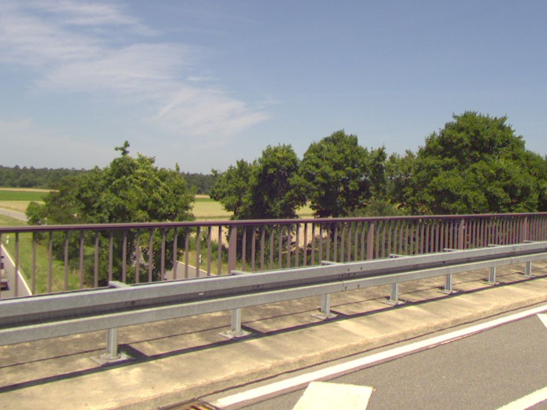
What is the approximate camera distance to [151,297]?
34.6m

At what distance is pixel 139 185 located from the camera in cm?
3787

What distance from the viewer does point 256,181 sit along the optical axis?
179 ft

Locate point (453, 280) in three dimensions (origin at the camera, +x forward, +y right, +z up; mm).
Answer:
(9225, 2868, -1158)

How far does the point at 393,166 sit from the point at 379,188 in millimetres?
2572

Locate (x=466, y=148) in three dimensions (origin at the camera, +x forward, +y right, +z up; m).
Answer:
(40.96, 13.74, 3.87)

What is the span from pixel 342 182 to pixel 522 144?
18.7 m

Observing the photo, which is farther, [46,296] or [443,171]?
[443,171]

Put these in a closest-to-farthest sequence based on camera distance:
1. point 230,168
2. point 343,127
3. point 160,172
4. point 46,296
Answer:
point 160,172 → point 46,296 → point 343,127 → point 230,168

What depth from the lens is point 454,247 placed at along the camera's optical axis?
8.56 m

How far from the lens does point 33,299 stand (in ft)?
124

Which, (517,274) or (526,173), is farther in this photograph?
(526,173)

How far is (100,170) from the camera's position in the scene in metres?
42.6

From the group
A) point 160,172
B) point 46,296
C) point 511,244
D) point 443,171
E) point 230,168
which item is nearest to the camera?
point 511,244

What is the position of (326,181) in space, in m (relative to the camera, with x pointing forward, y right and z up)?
(48.68, 4.50, 1.91)

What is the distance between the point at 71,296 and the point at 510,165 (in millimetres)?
29767

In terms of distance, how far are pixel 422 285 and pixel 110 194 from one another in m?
30.2

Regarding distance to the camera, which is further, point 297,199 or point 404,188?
point 297,199

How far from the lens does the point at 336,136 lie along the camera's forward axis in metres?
52.6

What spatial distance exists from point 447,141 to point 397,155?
36.6 feet

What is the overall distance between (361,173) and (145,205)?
24.4m

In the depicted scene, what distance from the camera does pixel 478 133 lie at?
40800mm

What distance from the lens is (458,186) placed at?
39.3m
